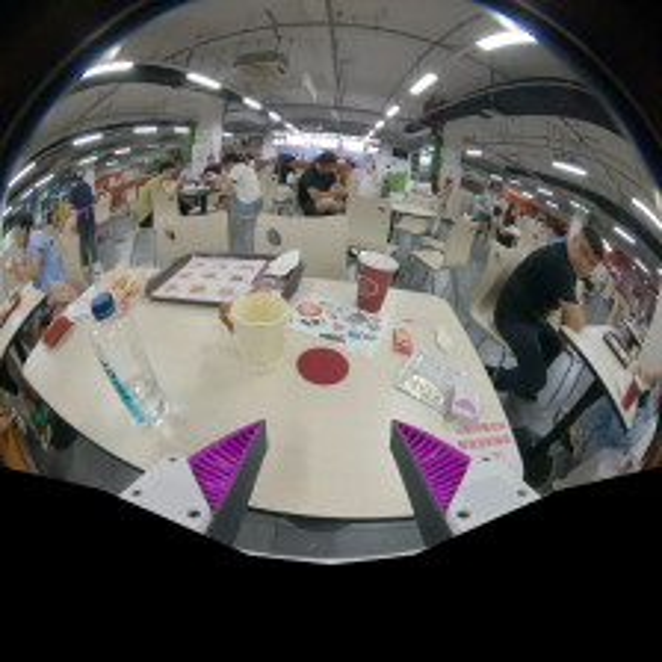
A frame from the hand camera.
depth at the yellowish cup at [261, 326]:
35.7 centimetres.
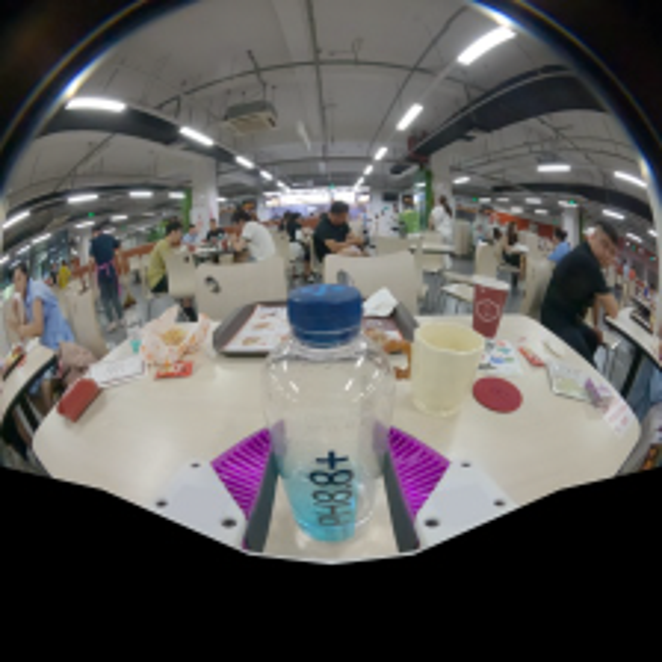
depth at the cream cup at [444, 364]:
27.0 centimetres.
